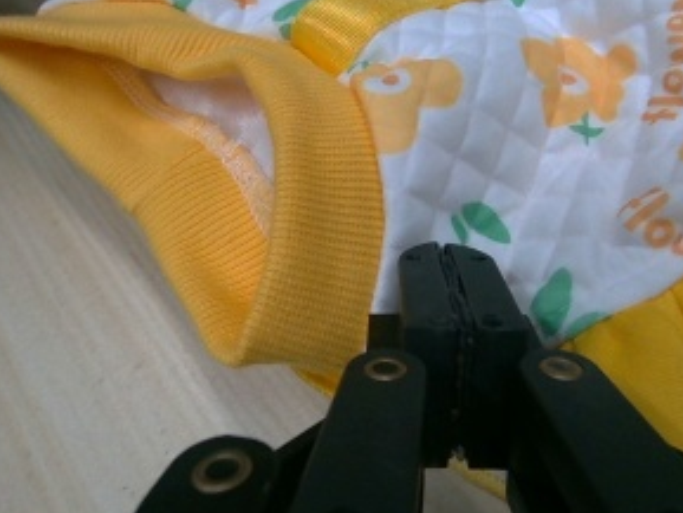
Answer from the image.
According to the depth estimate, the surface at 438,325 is 3 inches from the camera.
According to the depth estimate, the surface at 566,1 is 4 inches from the camera.
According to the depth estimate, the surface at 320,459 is 2 inches from the camera.
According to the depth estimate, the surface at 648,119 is 4 inches from the camera.
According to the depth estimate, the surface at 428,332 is 3 inches from the camera.
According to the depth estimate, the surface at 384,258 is 3 inches from the camera.
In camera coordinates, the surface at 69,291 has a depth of 6 inches.
